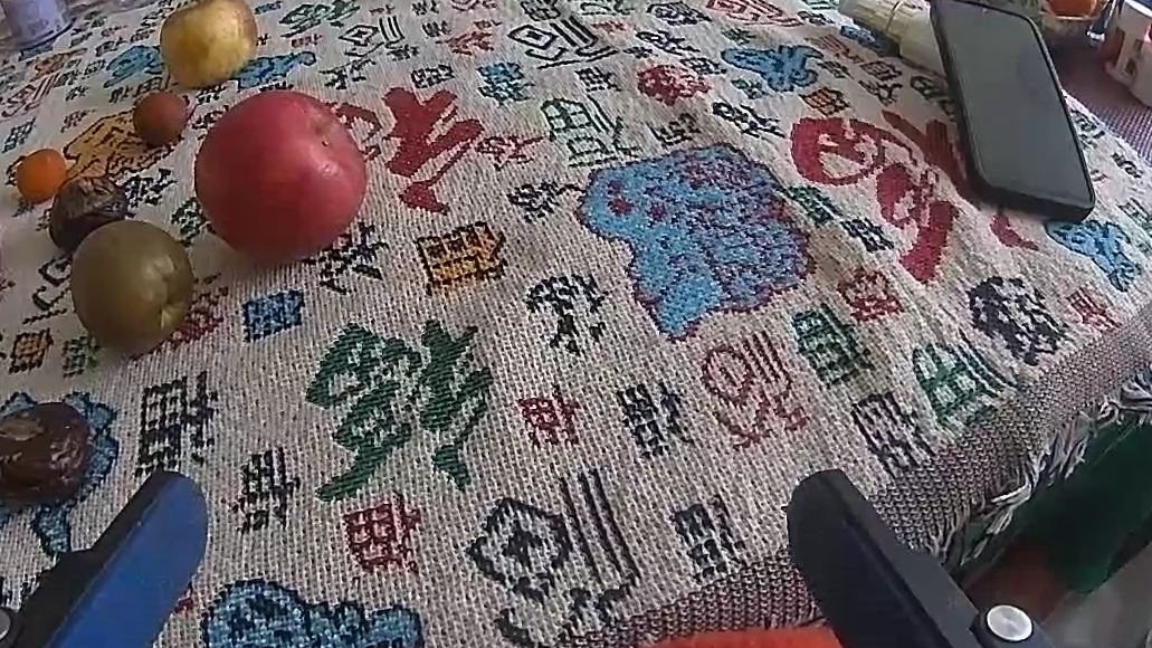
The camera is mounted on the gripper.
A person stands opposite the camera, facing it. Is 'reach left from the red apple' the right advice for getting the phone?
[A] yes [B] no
A
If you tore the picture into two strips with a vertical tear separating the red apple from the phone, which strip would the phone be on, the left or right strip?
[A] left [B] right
B
